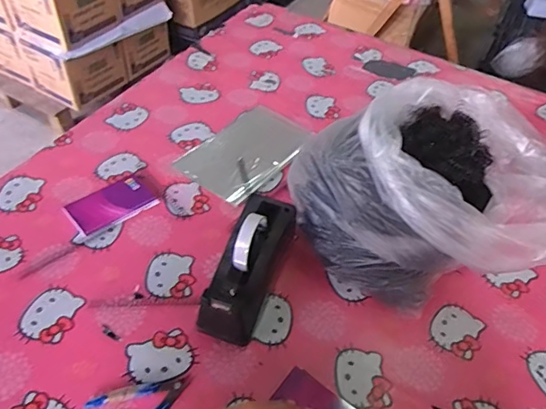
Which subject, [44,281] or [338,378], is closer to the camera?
[338,378]

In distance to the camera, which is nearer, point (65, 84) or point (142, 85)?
point (142, 85)

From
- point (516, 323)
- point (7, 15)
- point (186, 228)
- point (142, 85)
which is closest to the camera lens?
point (516, 323)

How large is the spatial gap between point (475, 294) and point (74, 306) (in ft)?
1.988

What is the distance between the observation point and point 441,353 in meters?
0.662

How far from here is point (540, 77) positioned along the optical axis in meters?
1.229

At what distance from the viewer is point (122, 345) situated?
0.667m

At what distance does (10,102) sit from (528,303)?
2613mm

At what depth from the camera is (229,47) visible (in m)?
1.220

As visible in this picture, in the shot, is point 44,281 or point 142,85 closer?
point 44,281

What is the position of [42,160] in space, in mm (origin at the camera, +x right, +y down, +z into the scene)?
(-434, -83, 923)

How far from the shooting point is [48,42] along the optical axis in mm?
2228

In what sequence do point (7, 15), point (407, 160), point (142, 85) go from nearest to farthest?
point (407, 160), point (142, 85), point (7, 15)

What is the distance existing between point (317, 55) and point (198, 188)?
55.4 centimetres

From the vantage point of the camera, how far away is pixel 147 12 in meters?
2.401

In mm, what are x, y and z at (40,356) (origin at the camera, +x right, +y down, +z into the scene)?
(-311, 205, 656)

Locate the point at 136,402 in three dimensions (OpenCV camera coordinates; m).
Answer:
(-0.169, 0.247, 0.603)

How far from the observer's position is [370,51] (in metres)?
1.222

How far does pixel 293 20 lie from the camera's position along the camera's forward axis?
133.9 cm

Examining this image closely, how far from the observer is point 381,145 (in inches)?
25.10

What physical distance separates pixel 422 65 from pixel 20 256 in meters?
0.994

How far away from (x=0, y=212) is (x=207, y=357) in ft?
1.487

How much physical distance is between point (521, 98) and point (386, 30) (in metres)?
1.468
